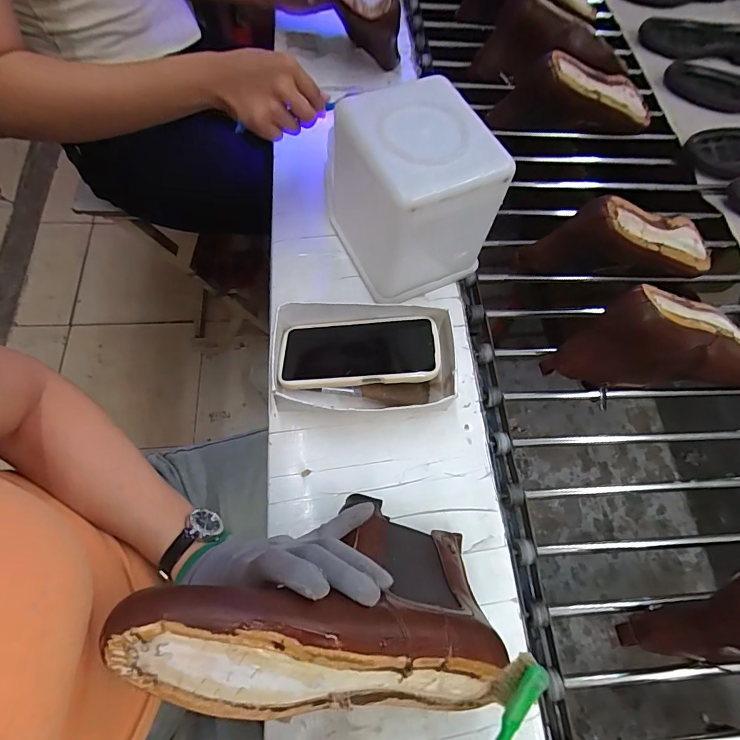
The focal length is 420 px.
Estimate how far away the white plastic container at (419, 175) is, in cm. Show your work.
Endpoints: (419, 79), (419, 296)
True span ≈ 24.3 cm
Span in the image = 296 − 79 = 217 px
Distance = focal length × true span / span in the image = 420 × 24.3 / 217 = 47.0 cm
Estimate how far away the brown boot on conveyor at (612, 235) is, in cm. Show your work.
Endpoints: (518, 250), (710, 253)
True span ≈ 25.4 cm
Span in the image = √((710 − 518)² + (253 − 250)²) = 192 px
Distance = focal length × true span / span in the image = 420 × 25.4 / 192 = 55.6 cm
